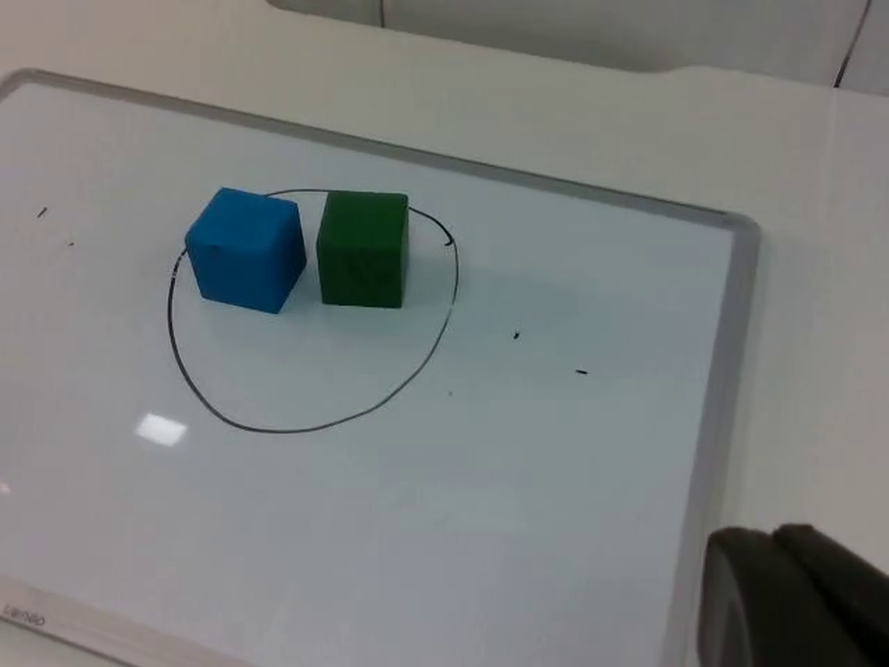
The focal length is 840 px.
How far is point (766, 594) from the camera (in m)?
0.096
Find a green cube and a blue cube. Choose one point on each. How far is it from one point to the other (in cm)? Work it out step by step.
Green cube: at (364, 249), depth ~ 47.4 cm
Blue cube: at (246, 252), depth ~ 47.5 cm
Gap across the image ~ 6.6 cm
Depth gap = 47.5 - 47.4 = 0.1 cm
Total distance = sqrt(gap across the image**2 + depth gap**2) = sqrt(6.6**2 + 0.1**2) = 6.6 cm
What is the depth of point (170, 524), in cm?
41.6
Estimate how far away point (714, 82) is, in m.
0.699
